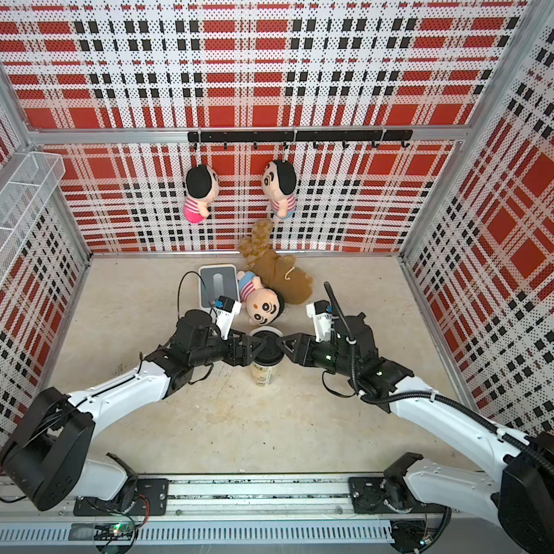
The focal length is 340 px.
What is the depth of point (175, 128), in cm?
92.0
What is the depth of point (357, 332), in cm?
61.1
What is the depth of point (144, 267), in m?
1.213
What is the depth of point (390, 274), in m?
1.197
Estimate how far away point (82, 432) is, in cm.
42.8
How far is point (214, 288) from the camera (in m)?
1.087
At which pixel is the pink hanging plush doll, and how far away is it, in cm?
(201, 183), 95.9 cm
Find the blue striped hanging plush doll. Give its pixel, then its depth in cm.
(279, 179), 93.3 cm
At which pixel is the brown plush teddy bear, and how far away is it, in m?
(277, 271), 1.034 m
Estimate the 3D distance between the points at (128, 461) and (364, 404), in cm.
60.9
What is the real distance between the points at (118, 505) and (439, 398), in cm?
61.7
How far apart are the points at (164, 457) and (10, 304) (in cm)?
54.7
